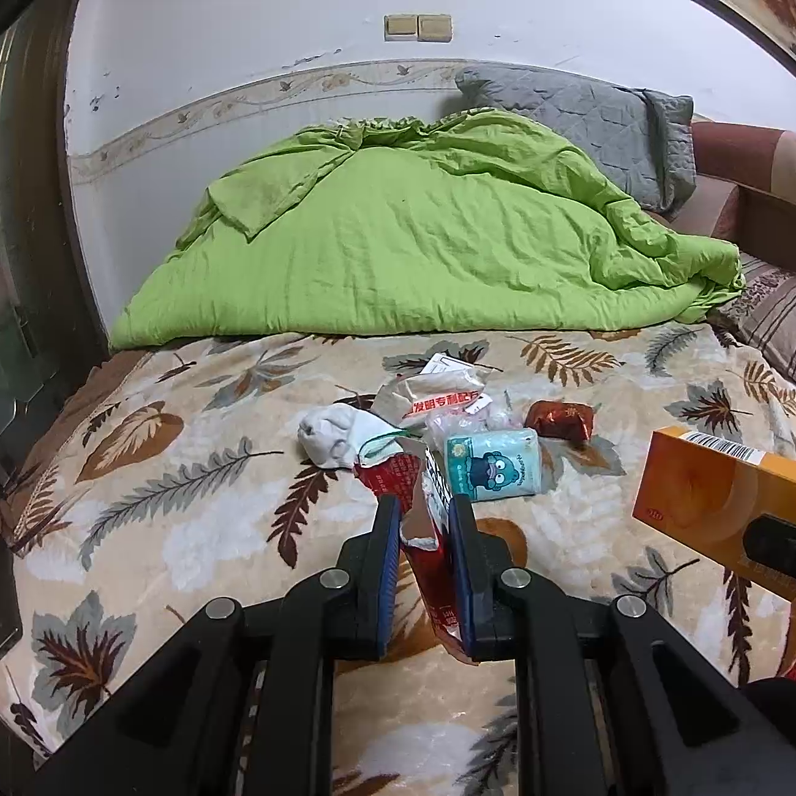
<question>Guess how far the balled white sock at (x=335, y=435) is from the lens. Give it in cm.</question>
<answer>around 32.6cm</answer>
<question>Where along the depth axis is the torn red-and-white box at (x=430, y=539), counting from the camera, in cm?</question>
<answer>around 10.3cm</answer>
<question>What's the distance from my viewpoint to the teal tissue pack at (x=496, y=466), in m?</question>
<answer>around 0.295m</answer>
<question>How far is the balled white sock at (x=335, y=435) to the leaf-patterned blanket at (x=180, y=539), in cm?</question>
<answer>around 17.1cm</answer>
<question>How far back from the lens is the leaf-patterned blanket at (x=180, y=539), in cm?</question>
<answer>around 25.7cm</answer>
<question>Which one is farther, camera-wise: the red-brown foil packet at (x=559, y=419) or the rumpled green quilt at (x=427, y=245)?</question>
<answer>the rumpled green quilt</answer>
